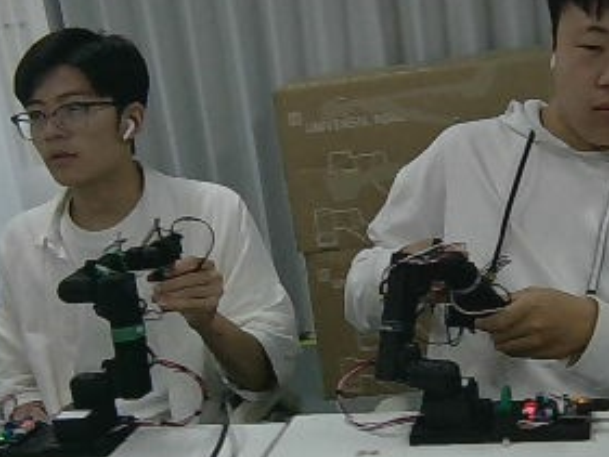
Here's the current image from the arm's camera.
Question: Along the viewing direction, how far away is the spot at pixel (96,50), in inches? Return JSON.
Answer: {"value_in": 62.3}

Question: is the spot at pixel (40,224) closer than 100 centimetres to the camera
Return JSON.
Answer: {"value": false}

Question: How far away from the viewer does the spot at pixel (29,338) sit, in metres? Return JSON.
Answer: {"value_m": 1.669}

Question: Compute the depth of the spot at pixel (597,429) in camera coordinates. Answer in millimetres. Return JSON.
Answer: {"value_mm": 1045}

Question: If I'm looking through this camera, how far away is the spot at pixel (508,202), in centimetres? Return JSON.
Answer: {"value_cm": 141.8}

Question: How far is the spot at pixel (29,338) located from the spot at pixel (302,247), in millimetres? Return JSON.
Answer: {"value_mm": 1393}

